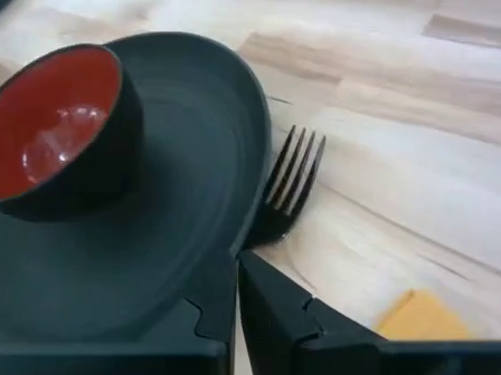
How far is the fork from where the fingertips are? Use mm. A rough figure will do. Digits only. 108
